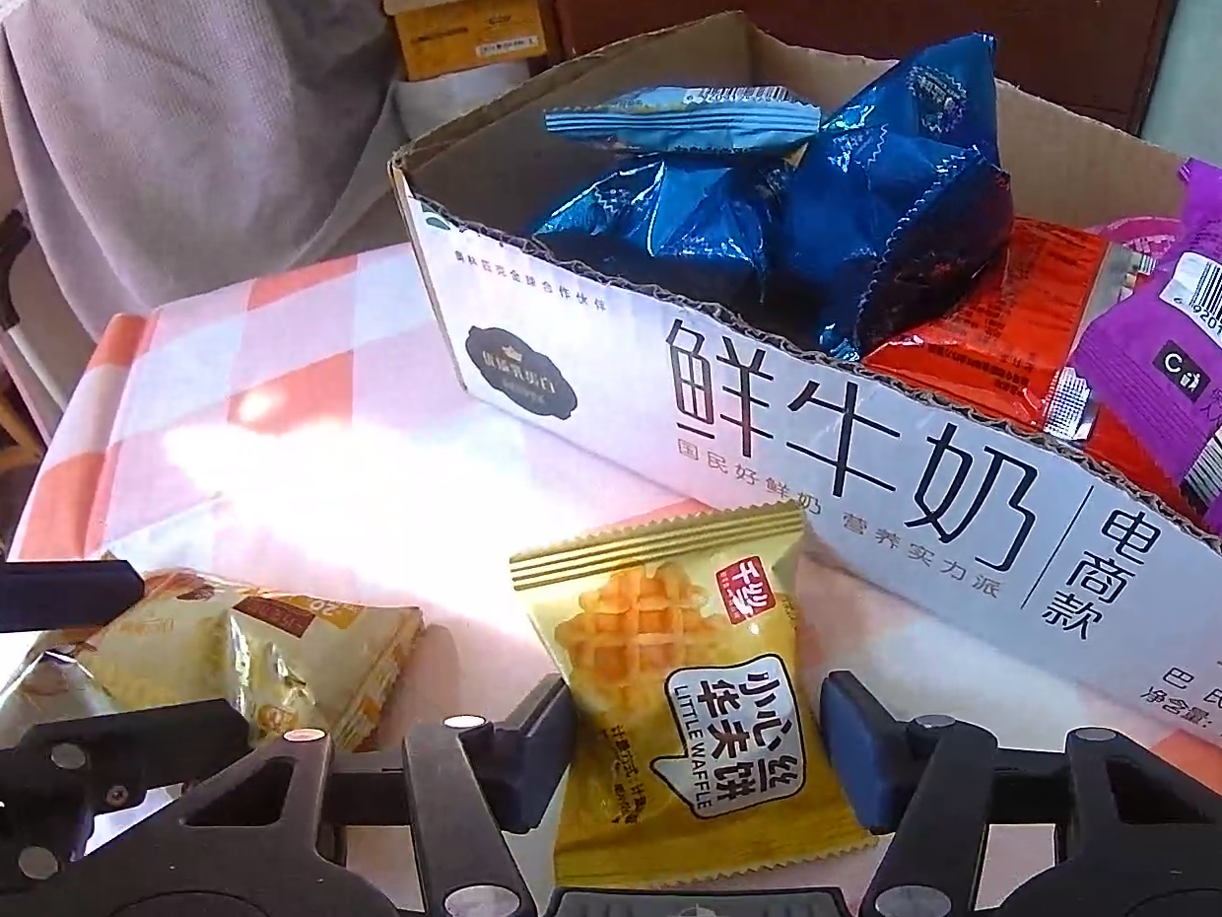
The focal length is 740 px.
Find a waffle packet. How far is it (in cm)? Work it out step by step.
Position in the image: (668, 624)
Edges: (650, 525), (717, 875)
Apparent span = √((717 − 650)² + (875 − 525)²) = 356 px
Actual span ≈ 6.8 cm
Distance from the camera = focal length × actual span / apparent span = 740 × 6.8 / 356 = 14.1 cm
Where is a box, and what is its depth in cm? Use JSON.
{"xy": [953, 509], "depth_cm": 14.1}
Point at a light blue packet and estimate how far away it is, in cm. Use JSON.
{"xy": [690, 121], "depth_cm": 16.9}
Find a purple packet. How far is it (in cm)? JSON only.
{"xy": [1172, 357], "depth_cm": 12.1}
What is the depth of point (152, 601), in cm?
15.1
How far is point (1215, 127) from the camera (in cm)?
36.8
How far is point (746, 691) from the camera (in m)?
0.131
